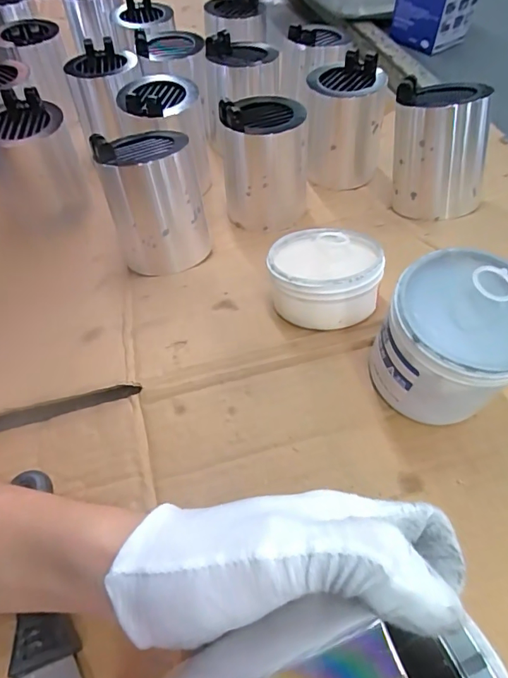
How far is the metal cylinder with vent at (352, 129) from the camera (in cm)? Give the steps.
Edge pixels: (347, 51), (348, 190)
Real size ≈ 16.2 cm
Size in the image = √((348 − 347)² + (190 − 51)²) = 139 px
Focal length ≈ 460 px
Depth = focal length × real size ÷ size in the image = 460 × 16.2 ÷ 139 = 53.6 cm
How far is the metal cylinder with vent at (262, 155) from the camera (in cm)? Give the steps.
Edge pixels: (262, 95), (262, 231)
Real size ≈ 14.3 cm
Size in the image = 231 − 95 = 136 px
Depth = focal length × real size ÷ size in the image = 460 × 14.3 ÷ 136 = 48.4 cm
